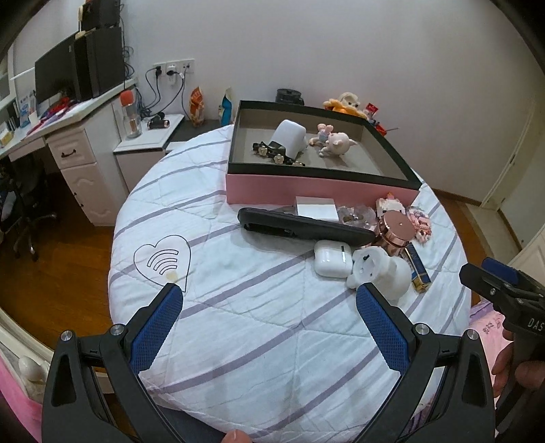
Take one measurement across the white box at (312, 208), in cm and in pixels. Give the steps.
Physical size ≈ 5.0 cm
Edge pixels: (295, 207), (336, 210)
Size in the image = sqrt((336 - 295)^2 + (210 - 207)^2) = 41 px
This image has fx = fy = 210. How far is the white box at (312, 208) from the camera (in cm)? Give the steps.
Distance = focal length * physical size / size in the image = 210 * 5.0 / 41 = 25.6 cm
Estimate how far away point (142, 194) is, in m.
0.249
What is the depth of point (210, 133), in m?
0.371
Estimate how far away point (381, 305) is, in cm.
8.3
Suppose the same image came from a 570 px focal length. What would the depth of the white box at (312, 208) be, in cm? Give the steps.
Distance = focal length * physical size / size in the image = 570 * 5.0 / 41 = 69.5 cm
